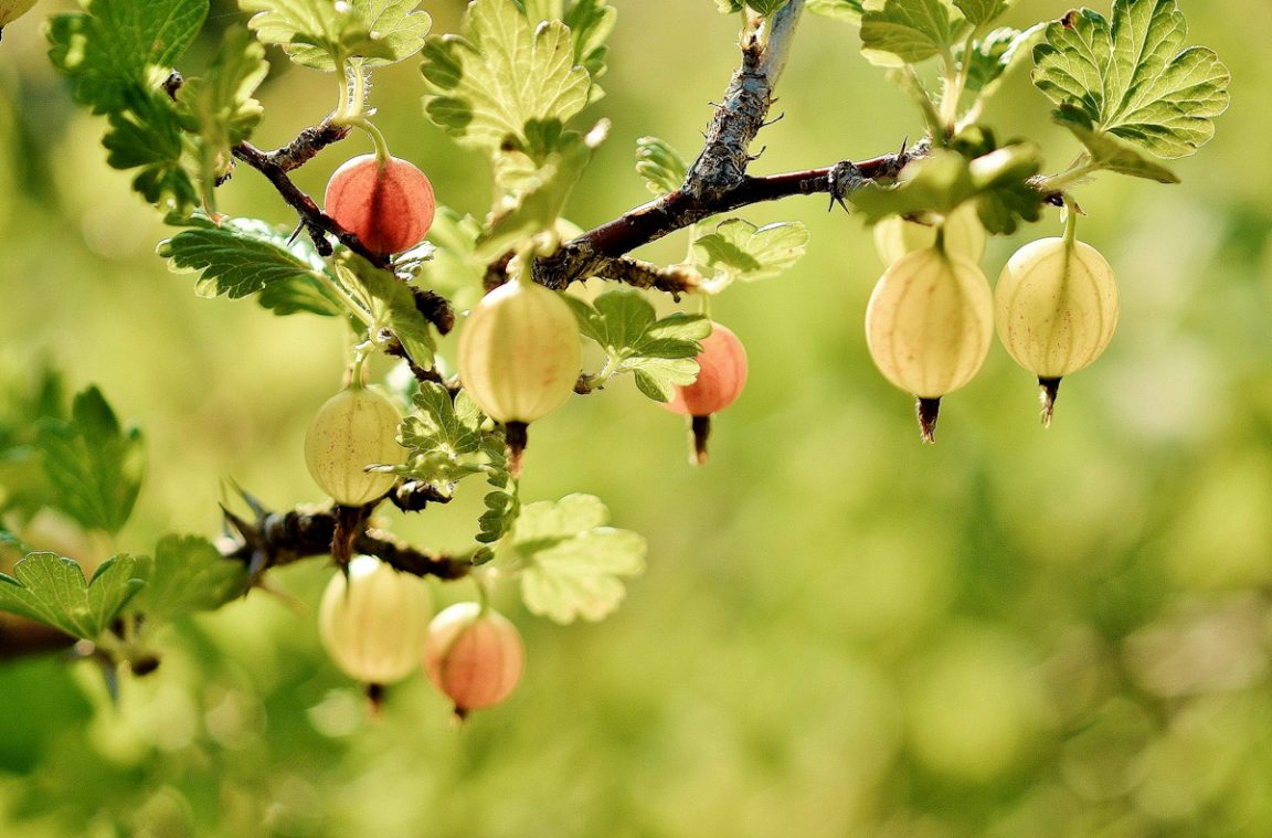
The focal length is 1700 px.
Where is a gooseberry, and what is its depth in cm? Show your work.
Position in the image: (520, 358)
Edge pixels: (512, 469), (526, 278)
Size in pixels = sqrt((526 - 512)^2 + (469 - 278)^2) = 192 px
True size: about 2.2 cm
Distance = focal length * true size / size in pixels = 1700 * 2.2 / 192 = 19.5 cm
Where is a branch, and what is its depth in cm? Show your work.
Position in the image: (699, 209)
Edge pixels: (493, 266), (923, 148)
Size in pixels = sqrt((923 - 493)^2 + (266 - 148)^2) = 446 px
True size: about 5.8 cm
Distance = focal length * true size / size in pixels = 1700 * 5.8 / 446 = 22.1 cm
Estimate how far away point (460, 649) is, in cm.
27.7
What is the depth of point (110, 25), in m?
0.206
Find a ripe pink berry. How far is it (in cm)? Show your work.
Position in the image: (382, 202)
Edge pixels: (328, 181), (432, 225)
Size in pixels = sqrt((432 - 328)^2 + (225 - 181)^2) = 113 px
True size: about 1.5 cm
Distance = focal length * true size / size in pixels = 1700 * 1.5 / 113 = 22.6 cm
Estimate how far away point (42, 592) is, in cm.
24.2
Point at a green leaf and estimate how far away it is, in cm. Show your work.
Position in the image: (252, 266)
Edge pixels: (160, 242), (342, 305)
Size in pixels = sqrt((342 - 160)^2 + (305 - 242)^2) = 193 px
True size: about 2.6 cm
Distance = focal length * true size / size in pixels = 1700 * 2.6 / 193 = 22.9 cm
